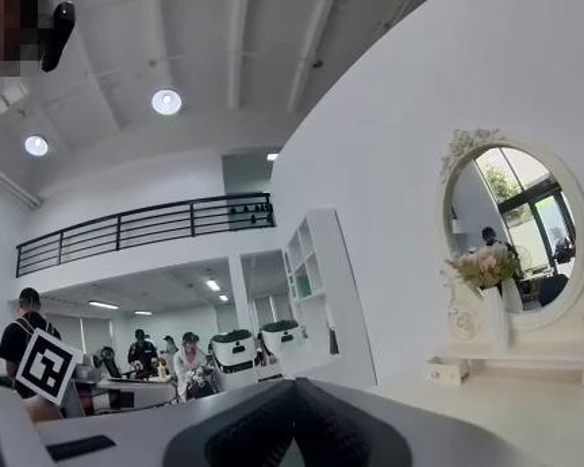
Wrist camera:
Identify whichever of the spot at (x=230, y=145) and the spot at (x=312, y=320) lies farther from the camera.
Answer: spot at (x=230, y=145)
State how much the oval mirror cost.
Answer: Can't tell from the photo.
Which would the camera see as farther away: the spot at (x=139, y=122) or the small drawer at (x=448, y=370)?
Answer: spot at (x=139, y=122)
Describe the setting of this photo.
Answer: It is a bright, white-walled indoor space with a high ceiling, a railed upper level and people in the background.
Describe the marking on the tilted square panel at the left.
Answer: A black-and-white square fiducial marker
